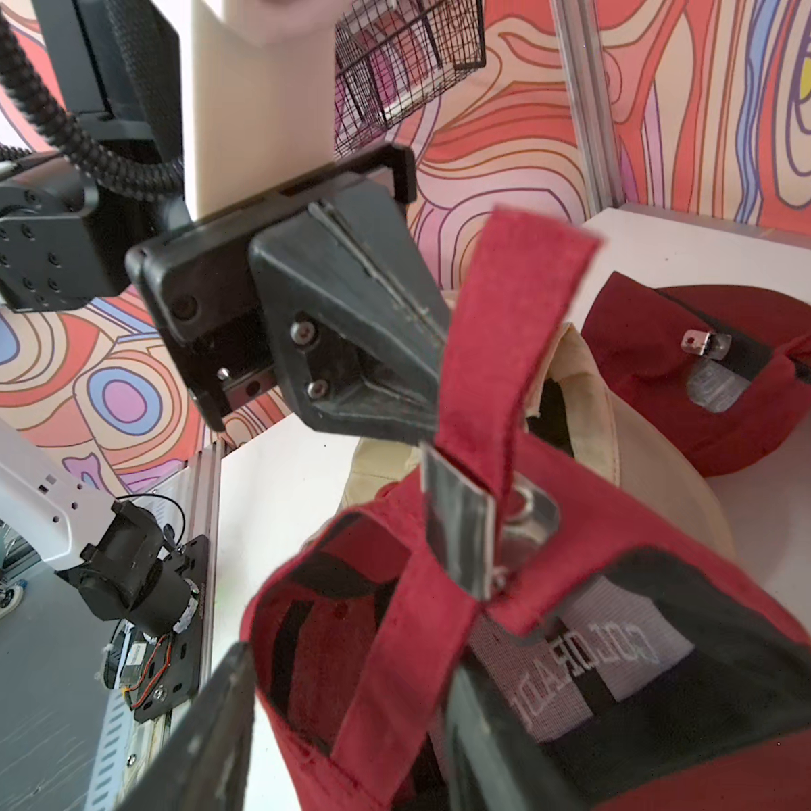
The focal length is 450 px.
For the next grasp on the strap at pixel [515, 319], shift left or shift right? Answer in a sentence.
Aligning the TCP with the strap at pixel [515, 319] requires a shift to the right.
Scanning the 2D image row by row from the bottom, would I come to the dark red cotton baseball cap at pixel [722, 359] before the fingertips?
Nope.
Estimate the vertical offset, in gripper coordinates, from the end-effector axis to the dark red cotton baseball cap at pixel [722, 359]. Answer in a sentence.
The up/down offset of the dark red cotton baseball cap at pixel [722, 359] from the tool axis, in the gripper's frame, is 4.7 centimetres down.
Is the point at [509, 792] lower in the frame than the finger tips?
Yep.
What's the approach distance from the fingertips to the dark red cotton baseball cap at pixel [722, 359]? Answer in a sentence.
The gripper's remaining advance to be level with the dark red cotton baseball cap at pixel [722, 359] is 28.7 centimetres.
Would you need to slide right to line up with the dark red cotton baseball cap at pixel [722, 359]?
Yep
